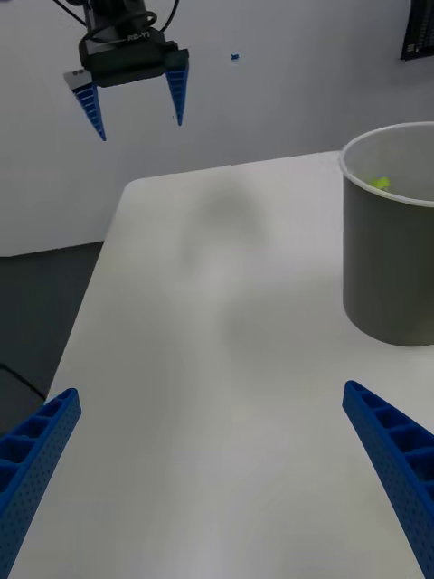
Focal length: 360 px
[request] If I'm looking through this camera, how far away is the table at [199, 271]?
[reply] The table at [199, 271] sits about 26 inches away.
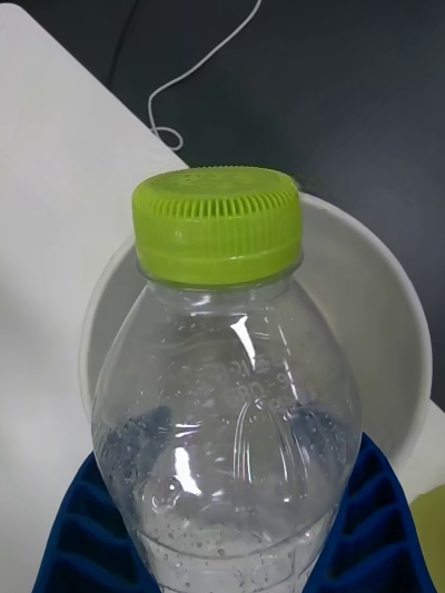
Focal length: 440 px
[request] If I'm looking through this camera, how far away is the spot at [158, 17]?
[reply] The spot at [158, 17] sits about 54 inches away.
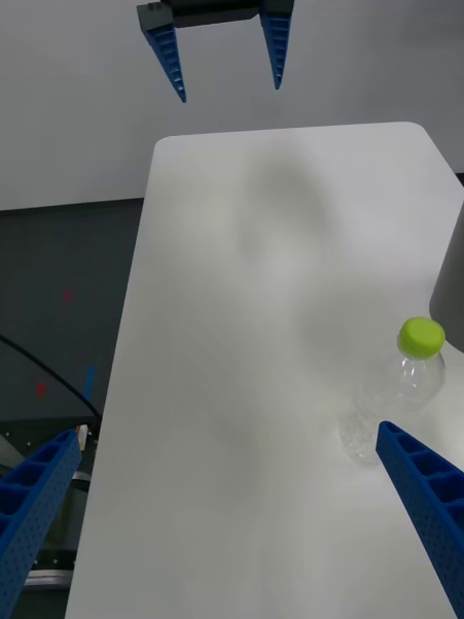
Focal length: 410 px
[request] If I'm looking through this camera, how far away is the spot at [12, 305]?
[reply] The spot at [12, 305] sits about 69 inches away.
